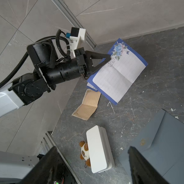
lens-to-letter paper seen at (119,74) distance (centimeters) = 31.7
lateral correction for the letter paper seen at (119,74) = right
